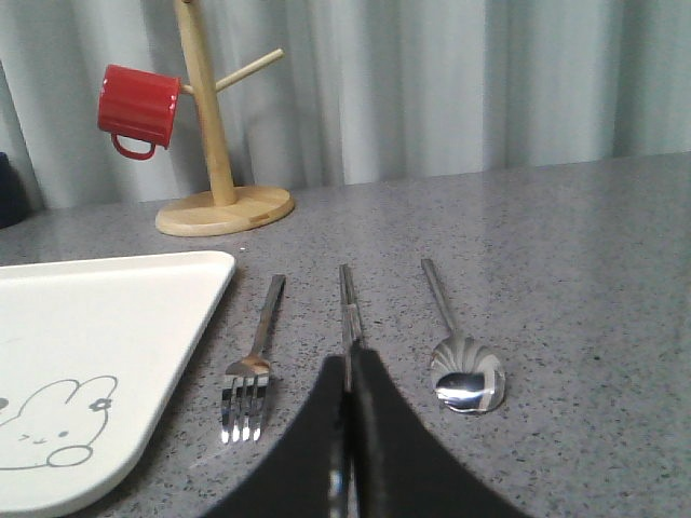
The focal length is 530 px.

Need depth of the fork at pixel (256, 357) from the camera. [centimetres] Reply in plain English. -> Maybe 28.8 centimeters.
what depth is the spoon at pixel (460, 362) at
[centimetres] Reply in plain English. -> Approximately 27.8 centimeters.
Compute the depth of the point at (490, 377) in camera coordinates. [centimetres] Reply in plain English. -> It's roughly 26.7 centimeters from the lens.
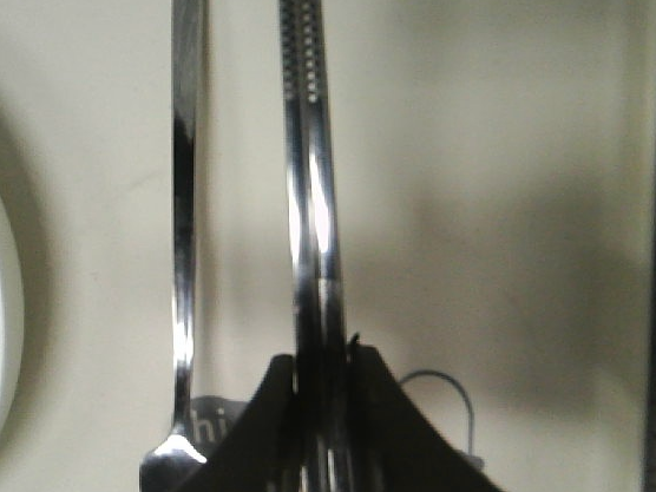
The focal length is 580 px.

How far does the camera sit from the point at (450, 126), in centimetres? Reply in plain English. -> The camera is 15.9 centimeters from the point at (450, 126).
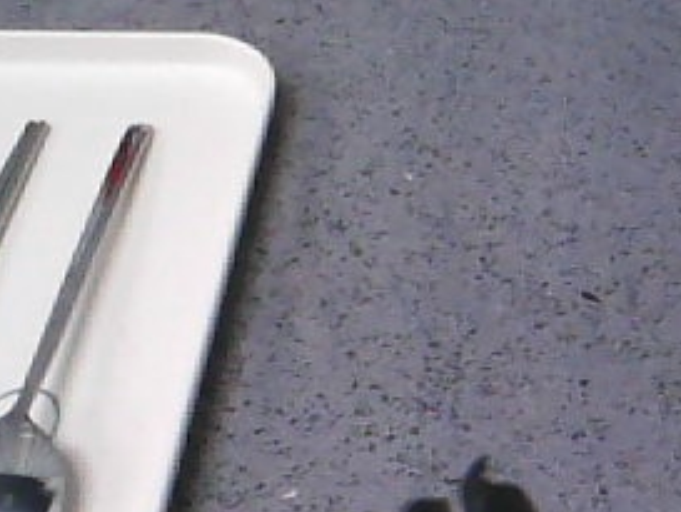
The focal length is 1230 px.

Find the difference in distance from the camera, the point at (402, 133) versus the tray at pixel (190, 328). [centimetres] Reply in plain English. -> Roughly 5.9 centimeters farther from the camera.
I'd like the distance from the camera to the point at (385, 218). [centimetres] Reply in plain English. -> 40.0 centimeters or so.
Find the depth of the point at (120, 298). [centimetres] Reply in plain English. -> Its depth is about 38.5 centimeters.
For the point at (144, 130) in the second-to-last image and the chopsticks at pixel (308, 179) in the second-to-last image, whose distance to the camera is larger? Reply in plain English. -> The point at (144, 130) in the second-to-last image is further.
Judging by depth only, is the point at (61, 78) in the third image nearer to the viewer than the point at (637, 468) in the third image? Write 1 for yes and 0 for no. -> 0
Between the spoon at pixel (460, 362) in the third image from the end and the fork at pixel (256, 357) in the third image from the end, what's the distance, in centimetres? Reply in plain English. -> Best guess: 10.9 centimeters.
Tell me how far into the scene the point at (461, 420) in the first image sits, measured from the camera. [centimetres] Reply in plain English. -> It's about 25.1 centimeters away.
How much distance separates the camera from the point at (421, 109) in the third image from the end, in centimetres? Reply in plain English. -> Somewhere near 64.3 centimeters.
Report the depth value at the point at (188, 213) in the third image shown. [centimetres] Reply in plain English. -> It's about 40.9 centimeters away.
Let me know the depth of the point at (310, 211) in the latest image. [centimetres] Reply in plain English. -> Somewhere near 40.6 centimeters.
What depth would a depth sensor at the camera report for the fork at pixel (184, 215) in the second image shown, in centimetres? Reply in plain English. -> Depth: 17.2 centimeters.
